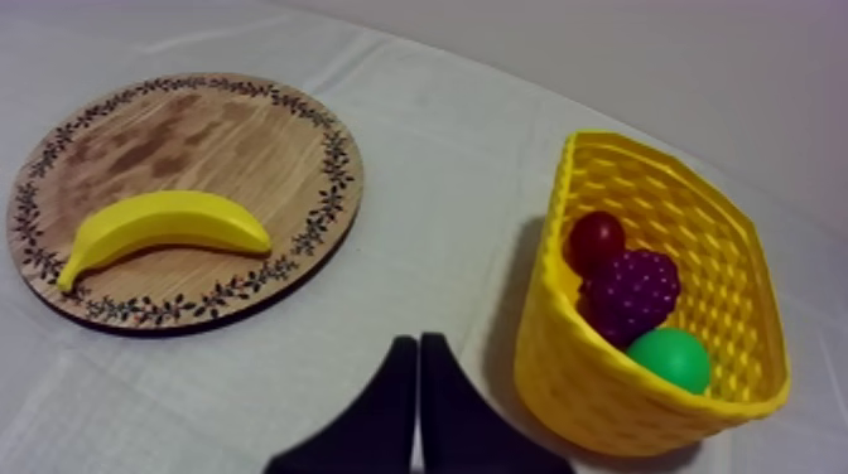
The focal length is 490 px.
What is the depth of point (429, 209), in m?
0.395
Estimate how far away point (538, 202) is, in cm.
43.6
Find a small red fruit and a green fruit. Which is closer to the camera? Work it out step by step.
Small red fruit: at (596, 240), depth: about 35.9 cm
Green fruit: at (673, 356), depth: about 27.2 cm
Depths: 27.2 < 35.9
Closer: green fruit
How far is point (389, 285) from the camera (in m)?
0.333
